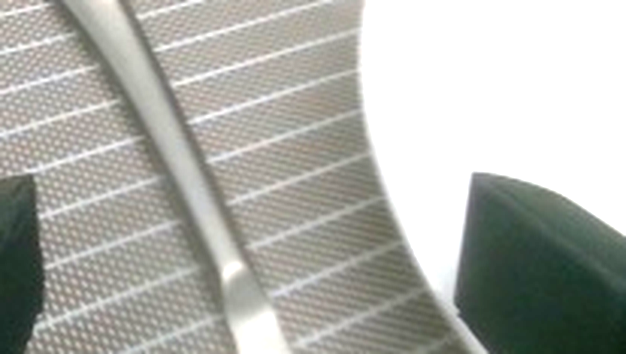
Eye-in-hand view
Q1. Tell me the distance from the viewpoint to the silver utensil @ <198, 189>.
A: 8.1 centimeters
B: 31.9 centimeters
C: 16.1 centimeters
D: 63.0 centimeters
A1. C: 16.1 centimeters

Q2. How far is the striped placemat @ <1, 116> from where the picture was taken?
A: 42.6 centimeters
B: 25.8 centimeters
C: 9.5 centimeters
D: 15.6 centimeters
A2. D: 15.6 centimeters

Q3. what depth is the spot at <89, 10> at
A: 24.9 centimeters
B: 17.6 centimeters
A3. B: 17.6 centimeters

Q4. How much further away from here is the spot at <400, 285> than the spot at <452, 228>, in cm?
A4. 2.5 centimeters

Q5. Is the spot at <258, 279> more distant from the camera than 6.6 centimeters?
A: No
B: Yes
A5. B: Yes

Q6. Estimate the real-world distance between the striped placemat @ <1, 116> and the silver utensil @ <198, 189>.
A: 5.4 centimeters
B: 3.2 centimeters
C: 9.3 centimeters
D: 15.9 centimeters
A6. A: 5.4 centimeters

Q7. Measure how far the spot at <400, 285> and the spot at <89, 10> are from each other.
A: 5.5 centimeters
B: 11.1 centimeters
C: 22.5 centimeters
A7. B: 11.1 centimeters

